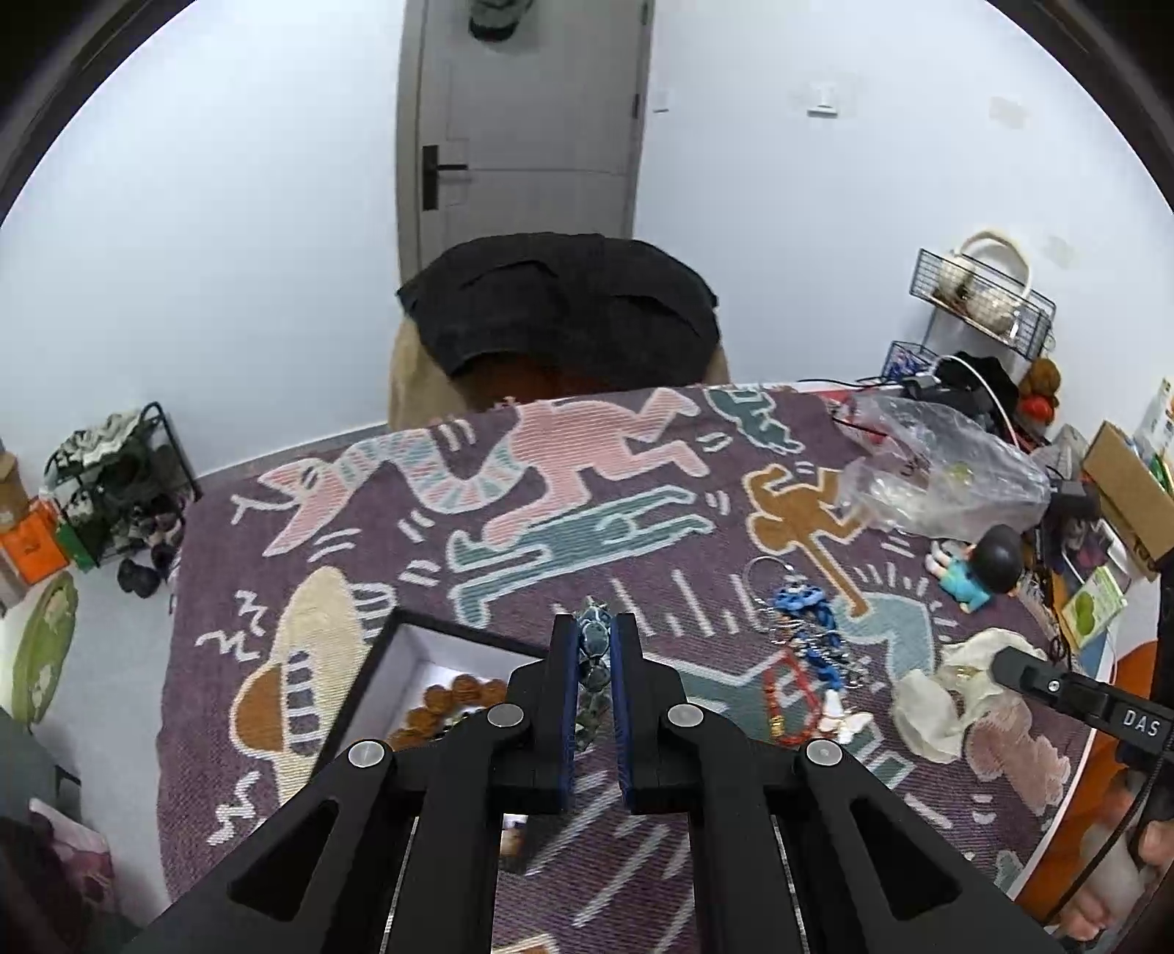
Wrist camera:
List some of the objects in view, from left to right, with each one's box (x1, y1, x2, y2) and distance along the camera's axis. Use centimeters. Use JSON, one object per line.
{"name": "cardboard box", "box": [313, 608, 544, 773], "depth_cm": 25.2}
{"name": "black jacket", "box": [398, 233, 719, 390], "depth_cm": 60.5}
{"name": "red cord bracelet", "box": [763, 647, 822, 747], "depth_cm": 24.7}
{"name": "blue keychain", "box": [771, 585, 847, 691], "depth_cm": 27.9}
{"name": "clear plastic bag", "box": [834, 393, 1050, 542], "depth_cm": 38.5}

